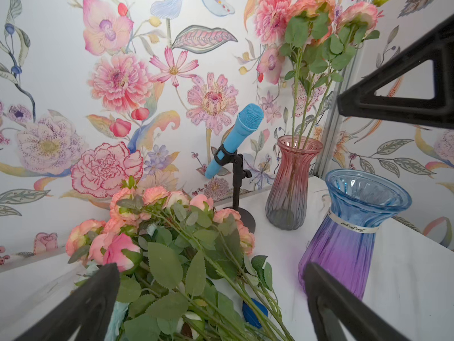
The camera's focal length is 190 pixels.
<question>quick check: the corner vase near column 292, row 183 left or right of the tool tip
A. right
B. left</question>
<answer>A</answer>
<question>How far forward of the tool tip is the corner vase near column 292, row 183, along the tool axis?
A. 63 cm
B. 33 cm</question>
<answer>B</answer>
